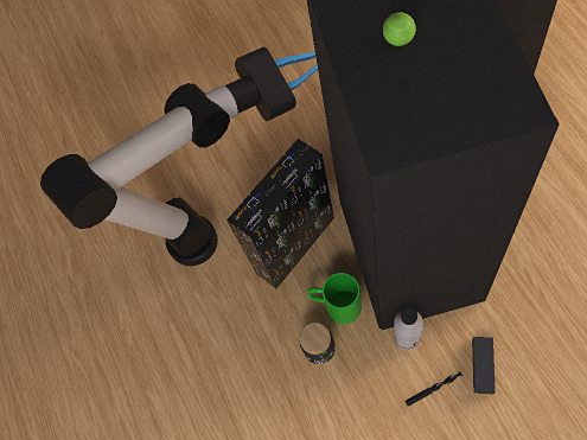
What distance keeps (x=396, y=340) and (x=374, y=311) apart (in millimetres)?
81

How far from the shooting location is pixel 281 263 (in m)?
1.39

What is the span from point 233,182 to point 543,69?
77.6 cm

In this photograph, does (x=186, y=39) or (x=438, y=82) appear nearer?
(x=438, y=82)

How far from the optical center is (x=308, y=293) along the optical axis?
135.5 centimetres

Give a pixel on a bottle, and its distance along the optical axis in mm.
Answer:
(408, 329), 1242 mm

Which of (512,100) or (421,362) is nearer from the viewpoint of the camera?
(512,100)

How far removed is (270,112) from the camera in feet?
4.27

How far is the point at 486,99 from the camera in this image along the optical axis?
786mm

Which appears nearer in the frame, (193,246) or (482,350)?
(482,350)

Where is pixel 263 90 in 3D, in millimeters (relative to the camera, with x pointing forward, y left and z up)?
(1300, 57, 249)

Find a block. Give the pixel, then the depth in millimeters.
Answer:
(483,365), 1304 millimeters

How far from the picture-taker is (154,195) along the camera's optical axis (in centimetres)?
158.0

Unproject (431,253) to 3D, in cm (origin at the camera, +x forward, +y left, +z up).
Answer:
(104.1, -21.1, -5.1)

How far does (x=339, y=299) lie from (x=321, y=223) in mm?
164

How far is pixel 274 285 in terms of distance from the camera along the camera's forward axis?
56.04 inches

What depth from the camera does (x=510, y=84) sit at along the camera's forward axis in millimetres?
789

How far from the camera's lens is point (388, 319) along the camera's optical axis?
4.339ft

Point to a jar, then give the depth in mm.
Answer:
(317, 343), 1293 mm

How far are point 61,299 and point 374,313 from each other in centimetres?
68.4
